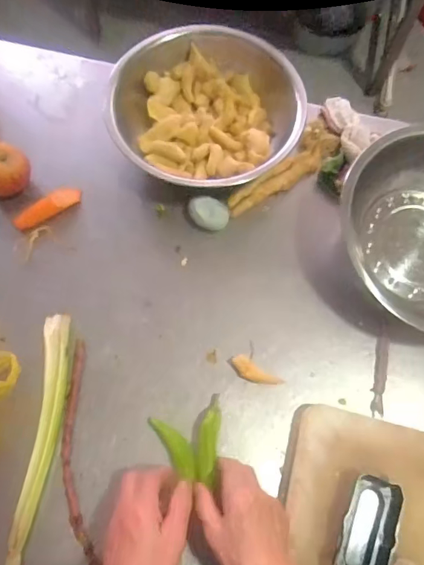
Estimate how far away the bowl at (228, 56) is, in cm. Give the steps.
Edge pixels: (105, 107), (308, 107)
Real size ≈ 30.2 cm
Size in pixels = 308 - 105 = 203 px
Focal length ≈ 440 px
Distance from the camera = focal length × real size / size in pixels = 440 × 30.2 / 203 = 65.5 cm
